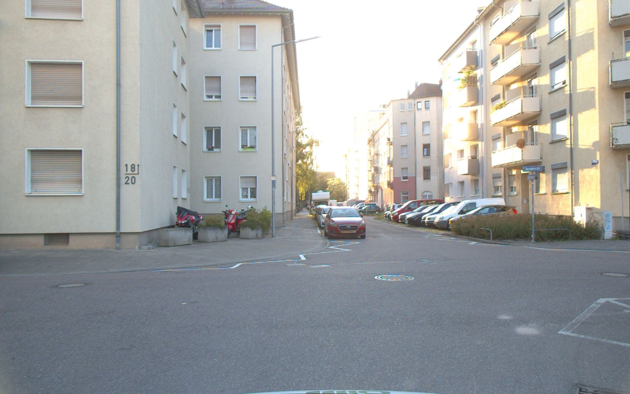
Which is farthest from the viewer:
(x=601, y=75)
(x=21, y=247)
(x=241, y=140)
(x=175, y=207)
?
(x=241, y=140)

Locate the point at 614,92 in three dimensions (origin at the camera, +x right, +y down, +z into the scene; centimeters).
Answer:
(1418, -467, 2554)

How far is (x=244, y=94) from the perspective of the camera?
3472cm

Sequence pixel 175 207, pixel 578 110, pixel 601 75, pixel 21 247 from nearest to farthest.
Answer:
pixel 21 247, pixel 175 207, pixel 601 75, pixel 578 110

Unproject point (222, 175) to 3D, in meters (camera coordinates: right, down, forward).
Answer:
(-6.28, -1.10, 34.26)

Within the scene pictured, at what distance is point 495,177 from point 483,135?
3749mm

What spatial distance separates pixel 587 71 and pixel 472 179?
19.0 meters

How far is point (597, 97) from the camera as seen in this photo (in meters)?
26.1

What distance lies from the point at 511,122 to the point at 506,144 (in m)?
1.55

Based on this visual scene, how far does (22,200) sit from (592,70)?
25828 mm

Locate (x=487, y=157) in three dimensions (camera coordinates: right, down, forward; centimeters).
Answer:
(1327, -276, 4204)

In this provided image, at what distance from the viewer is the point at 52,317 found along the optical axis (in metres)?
7.13

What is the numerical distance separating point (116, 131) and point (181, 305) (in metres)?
11.0

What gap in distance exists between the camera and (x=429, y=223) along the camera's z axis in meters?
34.8

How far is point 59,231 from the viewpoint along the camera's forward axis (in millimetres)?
17281

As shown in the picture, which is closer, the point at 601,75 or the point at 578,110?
the point at 601,75

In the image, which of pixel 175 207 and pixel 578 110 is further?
pixel 578 110

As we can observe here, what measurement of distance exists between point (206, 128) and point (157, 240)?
15.0 meters

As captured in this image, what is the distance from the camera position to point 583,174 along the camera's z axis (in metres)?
27.5

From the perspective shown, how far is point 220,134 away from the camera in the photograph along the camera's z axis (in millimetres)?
34670

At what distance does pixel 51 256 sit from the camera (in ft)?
55.1

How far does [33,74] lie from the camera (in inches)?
690

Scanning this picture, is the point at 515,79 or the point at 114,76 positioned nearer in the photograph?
the point at 114,76
